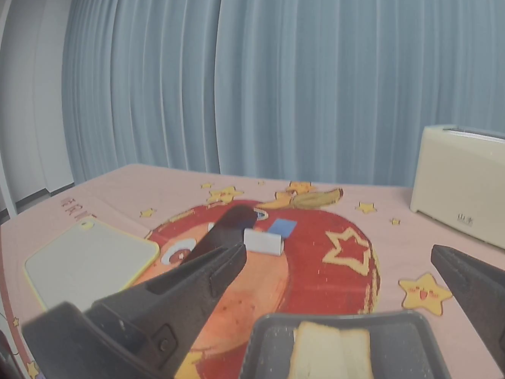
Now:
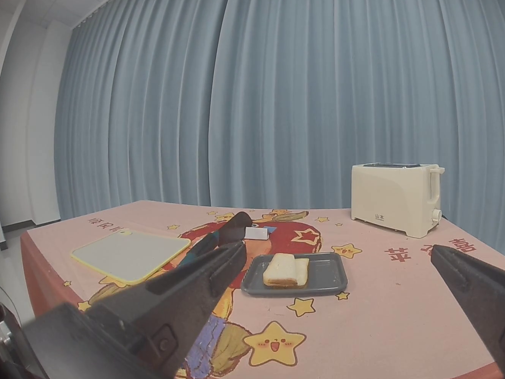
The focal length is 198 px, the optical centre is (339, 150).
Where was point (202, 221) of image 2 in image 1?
[189, 202]
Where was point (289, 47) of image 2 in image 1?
out of view
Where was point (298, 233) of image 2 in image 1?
[334, 241]
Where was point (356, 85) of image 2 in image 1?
[403, 25]
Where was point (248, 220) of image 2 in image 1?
[250, 214]
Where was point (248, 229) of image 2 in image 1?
[248, 233]
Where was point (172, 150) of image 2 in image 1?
[176, 104]
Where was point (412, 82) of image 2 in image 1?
[471, 30]
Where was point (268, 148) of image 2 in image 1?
[287, 99]
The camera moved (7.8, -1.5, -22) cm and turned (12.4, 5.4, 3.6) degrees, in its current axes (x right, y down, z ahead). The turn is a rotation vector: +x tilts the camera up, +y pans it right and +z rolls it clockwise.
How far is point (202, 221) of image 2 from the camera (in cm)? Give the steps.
Match in image 1: (189, 202)
Lens distortion: too large to triangulate
Depth ≈ 49.8 cm
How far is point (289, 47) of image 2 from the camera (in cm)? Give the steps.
Match in image 1: out of view, so can't triangulate
Depth ≈ 114.6 cm
